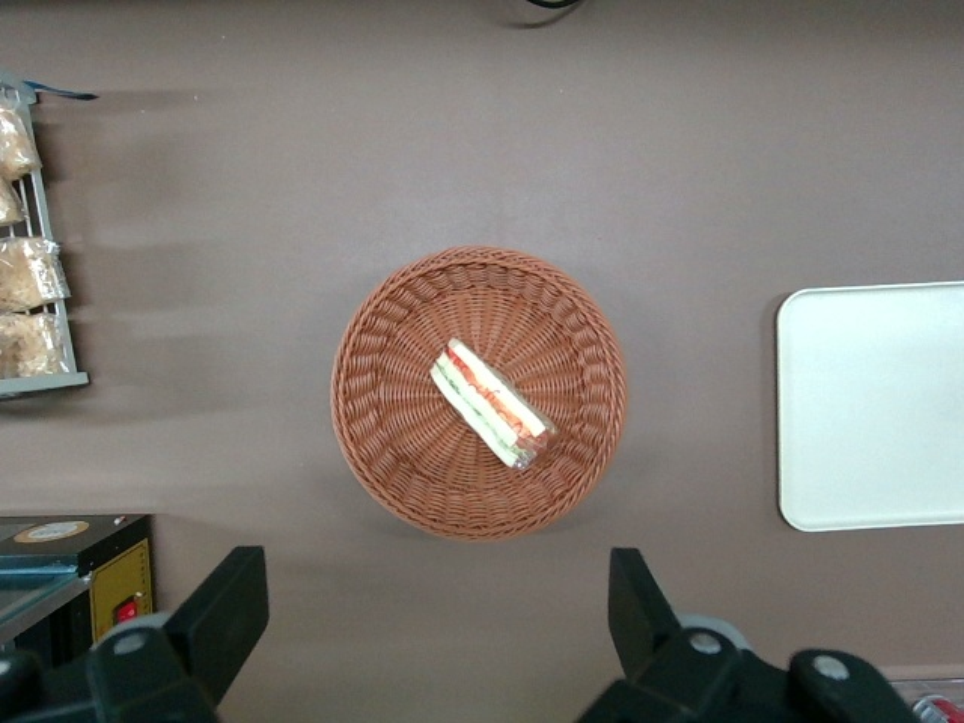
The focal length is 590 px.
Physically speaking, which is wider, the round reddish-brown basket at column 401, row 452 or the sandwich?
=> the round reddish-brown basket
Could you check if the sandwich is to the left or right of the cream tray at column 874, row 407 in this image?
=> left
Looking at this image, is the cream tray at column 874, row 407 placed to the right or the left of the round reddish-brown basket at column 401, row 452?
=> right
